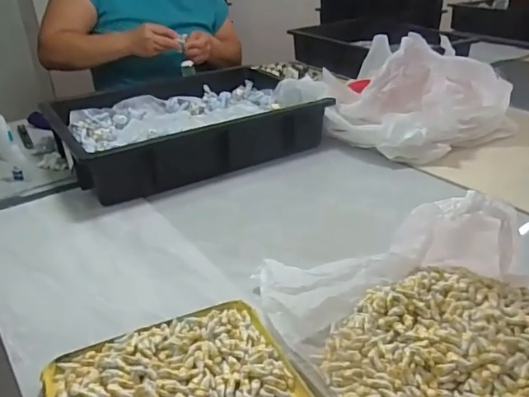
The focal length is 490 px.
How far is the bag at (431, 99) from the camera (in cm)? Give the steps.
Opposite edges: (324, 125), (515, 126)
Physical size ≈ 34.5 cm
Size in pixels = sqrt((515 - 324)^2 + (126 - 125)^2) = 191 px
Depth = focal length * physical size / size in pixels = 490 * 34.5 / 191 = 88.5 cm
